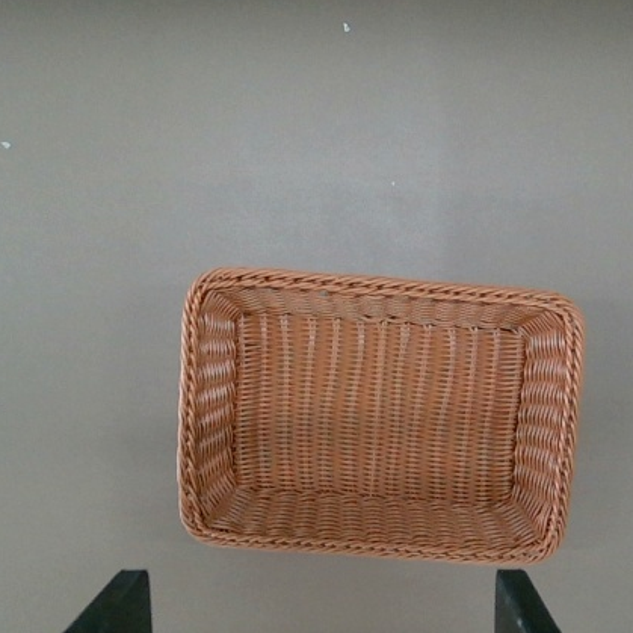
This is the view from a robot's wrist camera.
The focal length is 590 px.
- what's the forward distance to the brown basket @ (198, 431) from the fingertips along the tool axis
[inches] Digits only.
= 13.6
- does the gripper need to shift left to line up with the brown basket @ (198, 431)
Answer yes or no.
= yes
